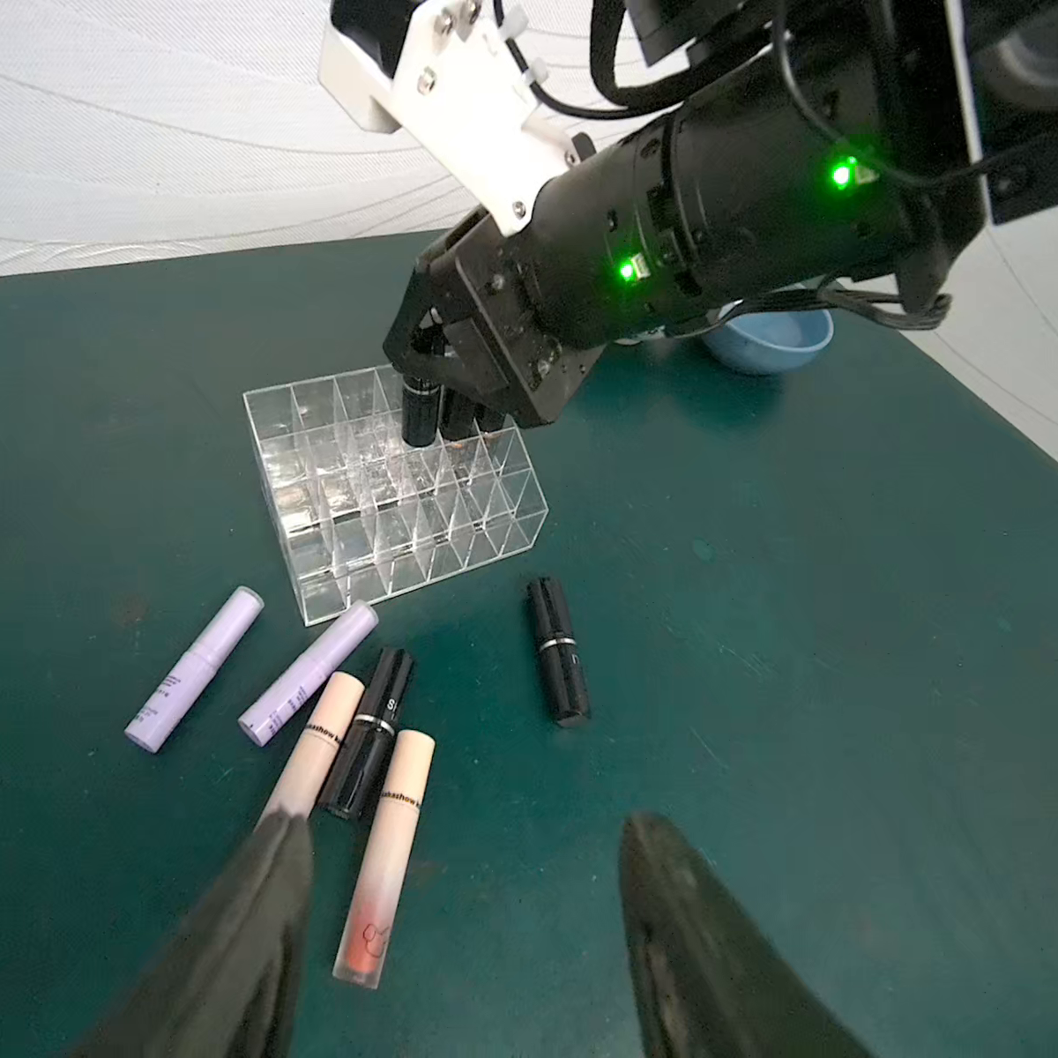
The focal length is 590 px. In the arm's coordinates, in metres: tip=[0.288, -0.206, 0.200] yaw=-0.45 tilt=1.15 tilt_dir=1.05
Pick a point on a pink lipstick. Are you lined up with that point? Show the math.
Pink lipstick: pixel (385, 852)
Where the gripper would land if lowered vertically: (394, 953)
Error right in the picture ~ -0.008 m
Error up in the picture ~ 0.032 m
Picture right, in the arm's axes = (cos(yaw), sin(yaw)) = (cos(-0.45), sin(-0.45)) = (0.900, -0.435)
Picture up, in the arm's axes = (-sin(yaw), cos(yaw)) = (0.435, 0.900)
Move = error right * picture right + error up * picture up = -0.008 * (0.900, -0.435) + 0.032 * (0.435, 0.900) = (0.007, 0.032) m
Target = tip + move = (0.288, -0.206) + (0.007, 0.032) = (0.295, -0.174) m
Distance to move = sqrt(0.007**2 + 0.032**2) = 0.033 m
Lined up (within 0.02 m)? 0.033 >= 0.02, so no
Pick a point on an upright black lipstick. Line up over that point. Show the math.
Upright black lipstick: pixel (423, 412)
Where the gripper would land if lowered vertically: (394, 953)
Error right in the picture ~ -0.006 m (as if seen from straight overhead; perspective puts the point's pixel right of the landing spot)
Error up in the picture ~ 0.186 m
Picture right, in the arm's axes = (cos(yaw), sin(yaw)) = (cos(-0.45), sin(-0.45)) = (0.900, -0.435)
Picture up, in the arm's axes = (-sin(yaw), cos(yaw)) = (0.435, 0.900)
Move = error right * picture right + error up * picture up = -0.006 * (0.900, -0.435) + 0.186 * (0.435, 0.900) = (0.076, 0.170) m
Target = tip + move = (0.288, -0.206) + (0.076, 0.170) = (0.364, -0.036) m
Distance to move = sqrt(0.076**2 + 0.170**2) = 0.186 m
Lined up before the move (within 0.02 m)? 0.186 >= 0.02, so no
